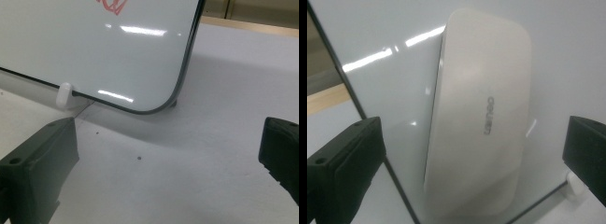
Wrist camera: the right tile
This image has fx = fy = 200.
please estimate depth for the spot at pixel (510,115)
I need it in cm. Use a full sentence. The estimated depth of the spot at pixel (510,115) from the camera is 14.0 cm.
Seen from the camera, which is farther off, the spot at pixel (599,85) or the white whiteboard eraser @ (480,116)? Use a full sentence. In this photo, of the spot at pixel (599,85) and the white whiteboard eraser @ (480,116), the more distant one is the spot at pixel (599,85).
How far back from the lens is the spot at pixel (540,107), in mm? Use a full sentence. The estimated depth of the spot at pixel (540,107) from the camera is 170 mm.
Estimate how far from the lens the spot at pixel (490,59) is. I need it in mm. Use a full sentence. Along the camera's viewing axis, the spot at pixel (490,59) is 136 mm out.
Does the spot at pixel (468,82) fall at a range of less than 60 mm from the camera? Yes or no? No.
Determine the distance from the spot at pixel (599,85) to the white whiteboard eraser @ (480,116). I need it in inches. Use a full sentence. The spot at pixel (599,85) and the white whiteboard eraser @ (480,116) are 5.4 in apart.
